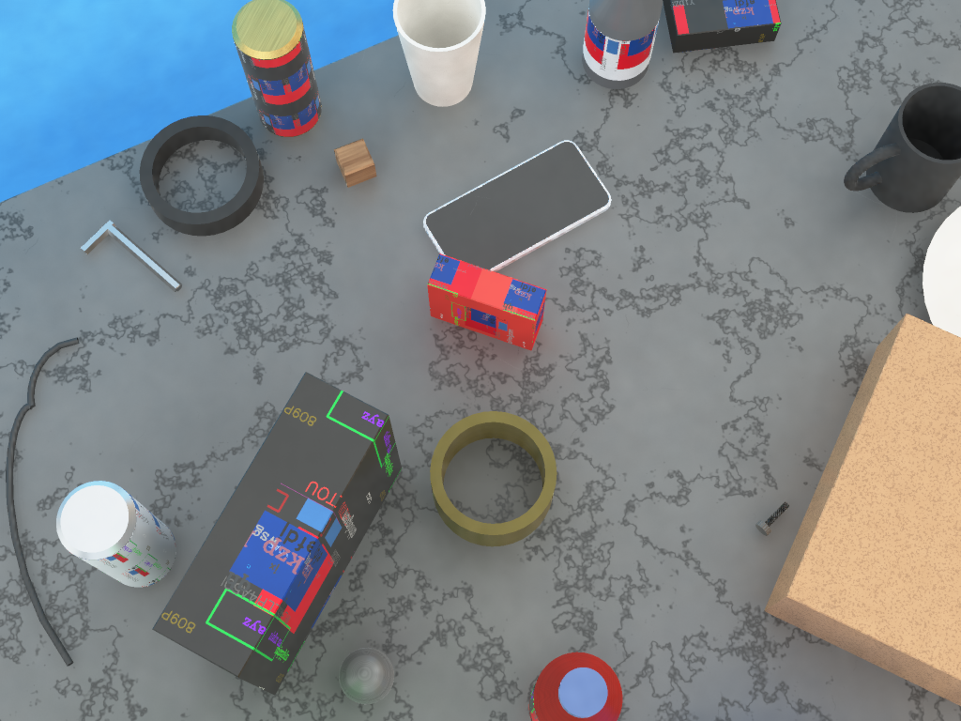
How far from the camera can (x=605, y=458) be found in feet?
3.471

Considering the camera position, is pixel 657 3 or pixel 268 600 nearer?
pixel 268 600

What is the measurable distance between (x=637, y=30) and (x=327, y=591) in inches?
19.25

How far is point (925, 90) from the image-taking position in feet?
3.465

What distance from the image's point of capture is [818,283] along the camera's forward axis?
3.611 feet

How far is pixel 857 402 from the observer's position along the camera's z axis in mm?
1048

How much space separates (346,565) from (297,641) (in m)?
0.070

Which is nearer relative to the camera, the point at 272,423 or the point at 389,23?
the point at 272,423

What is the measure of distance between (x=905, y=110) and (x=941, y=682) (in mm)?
436

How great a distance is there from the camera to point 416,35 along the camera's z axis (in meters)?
1.117

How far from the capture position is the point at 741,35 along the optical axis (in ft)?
3.771

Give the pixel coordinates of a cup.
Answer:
(440,29)

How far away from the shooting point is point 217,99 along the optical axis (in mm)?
1421

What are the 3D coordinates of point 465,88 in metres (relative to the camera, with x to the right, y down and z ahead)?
(-0.013, -0.223, 1.131)

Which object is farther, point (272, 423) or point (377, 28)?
point (377, 28)

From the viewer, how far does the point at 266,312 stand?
109.4 cm

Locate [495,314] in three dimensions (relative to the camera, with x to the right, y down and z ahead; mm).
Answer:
(11, -34, 1034)

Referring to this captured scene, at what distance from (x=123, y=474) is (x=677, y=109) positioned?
537 millimetres
